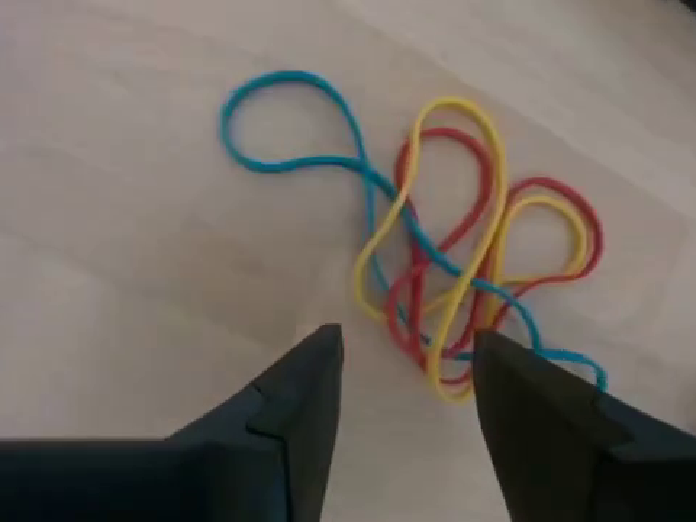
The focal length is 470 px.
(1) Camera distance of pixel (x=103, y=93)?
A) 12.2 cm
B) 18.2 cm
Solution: A
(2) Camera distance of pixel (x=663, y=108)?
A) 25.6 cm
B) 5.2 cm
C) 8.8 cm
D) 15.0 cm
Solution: D
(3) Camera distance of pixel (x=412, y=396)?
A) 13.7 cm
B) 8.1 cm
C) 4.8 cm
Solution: A
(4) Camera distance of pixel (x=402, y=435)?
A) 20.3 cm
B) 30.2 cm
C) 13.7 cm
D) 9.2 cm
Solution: C
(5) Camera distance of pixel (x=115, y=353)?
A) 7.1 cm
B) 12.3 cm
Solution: B
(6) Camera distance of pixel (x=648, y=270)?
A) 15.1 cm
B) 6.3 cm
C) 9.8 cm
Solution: A
